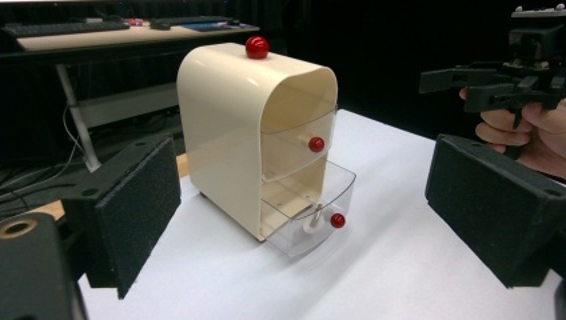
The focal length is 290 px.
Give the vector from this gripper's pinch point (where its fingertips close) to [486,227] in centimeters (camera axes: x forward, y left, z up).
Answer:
(-2.8, -5.2, -2.3)

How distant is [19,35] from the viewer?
108.5 cm

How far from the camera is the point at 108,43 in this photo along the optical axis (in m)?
1.071

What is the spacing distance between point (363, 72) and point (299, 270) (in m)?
1.077

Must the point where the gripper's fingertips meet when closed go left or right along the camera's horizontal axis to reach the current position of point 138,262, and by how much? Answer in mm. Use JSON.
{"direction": "left", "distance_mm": 41}

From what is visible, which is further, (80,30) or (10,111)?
(10,111)

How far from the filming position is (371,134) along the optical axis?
0.664m

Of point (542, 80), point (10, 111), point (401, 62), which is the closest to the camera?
point (542, 80)

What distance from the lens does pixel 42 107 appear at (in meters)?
1.448

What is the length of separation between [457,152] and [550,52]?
12.11 inches

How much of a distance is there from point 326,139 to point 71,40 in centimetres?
122.7

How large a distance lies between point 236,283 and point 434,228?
280 millimetres

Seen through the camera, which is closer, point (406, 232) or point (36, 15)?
point (406, 232)

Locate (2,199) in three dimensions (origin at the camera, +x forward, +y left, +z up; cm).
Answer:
(142.4, 139.0, -19.3)

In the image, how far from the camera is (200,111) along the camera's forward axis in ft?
1.128

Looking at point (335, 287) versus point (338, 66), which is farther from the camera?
point (338, 66)

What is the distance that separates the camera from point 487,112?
12.86 inches

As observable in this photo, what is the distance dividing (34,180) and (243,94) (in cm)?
182.2

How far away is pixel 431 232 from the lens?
0.399 meters

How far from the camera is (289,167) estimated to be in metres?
0.318

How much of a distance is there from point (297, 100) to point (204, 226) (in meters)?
0.212

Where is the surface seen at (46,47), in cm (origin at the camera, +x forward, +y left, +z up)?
(98.1, 80.9, 38.6)

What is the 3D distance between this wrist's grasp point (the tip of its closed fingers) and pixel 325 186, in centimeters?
30.4

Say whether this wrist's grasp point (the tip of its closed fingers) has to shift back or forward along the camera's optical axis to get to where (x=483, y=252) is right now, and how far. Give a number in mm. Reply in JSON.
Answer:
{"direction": "back", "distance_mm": 27}

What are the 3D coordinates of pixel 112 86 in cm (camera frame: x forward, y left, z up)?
(184.4, 109.2, 47.7)

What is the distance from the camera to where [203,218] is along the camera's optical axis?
16.23 inches

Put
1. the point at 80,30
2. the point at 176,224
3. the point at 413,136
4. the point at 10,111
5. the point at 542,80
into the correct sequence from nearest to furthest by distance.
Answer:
the point at 542,80 → the point at 176,224 → the point at 413,136 → the point at 80,30 → the point at 10,111
